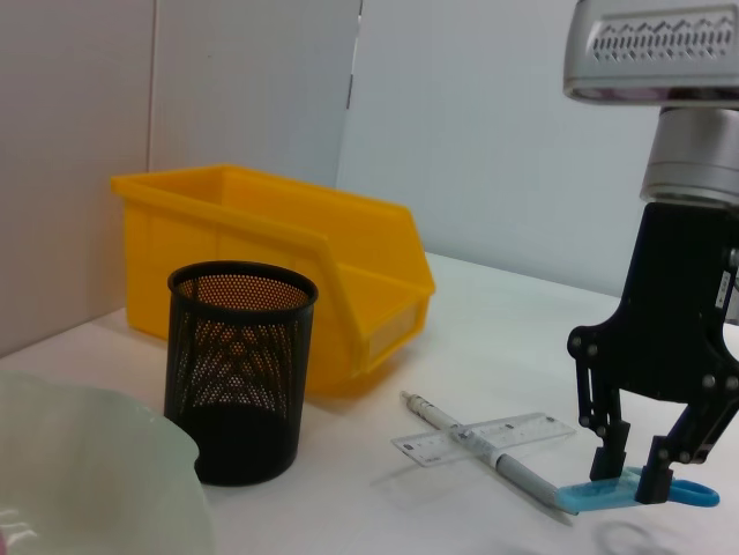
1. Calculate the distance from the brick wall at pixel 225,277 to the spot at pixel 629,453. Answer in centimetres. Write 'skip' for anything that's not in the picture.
skip
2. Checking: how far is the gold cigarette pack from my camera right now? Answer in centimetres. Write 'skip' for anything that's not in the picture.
skip
3. Give the 3D distance separating the spot at pixel 58,37 and the pen at pixel 519,480. Answer in centimetres. Write 'skip' for anything that's not in the picture.
41.1 cm
